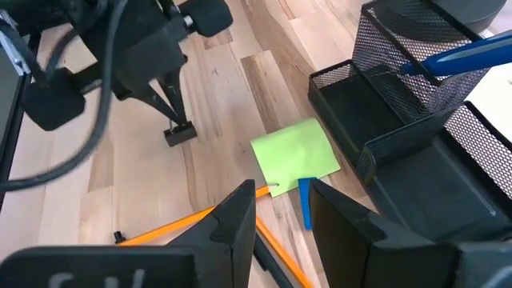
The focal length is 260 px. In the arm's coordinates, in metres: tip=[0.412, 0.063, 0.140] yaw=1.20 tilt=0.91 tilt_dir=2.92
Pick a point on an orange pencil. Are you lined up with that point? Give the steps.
Orange pencil: at (146, 237)
Spot straight below the gripper: (303, 248)
Offset right in the picture ≈ -0.145 m
Offset up in the picture ≈ 0.010 m
Picture right, in the arm's axes = (cos(yaw), sin(yaw)) = (cos(1.20), sin(1.20)) = (0.362, 0.932)
Picture up, in the arm's axes = (-sin(yaw), cos(yaw)) = (-0.932, 0.362)
Move = offset right × picture right + offset up × picture up = -0.145 × (0.362, 0.932) + 0.010 × (-0.932, 0.362) = (-0.062, -0.132) m
New position = tip + move = (0.412, 0.063) + (-0.062, -0.132) = (0.350, -0.069) m
Distance to move = √((-0.062)² + (-0.132)²) = 0.146 m
Lined up (within 0.02 m)? 0.146 ≥ 0.02, so no
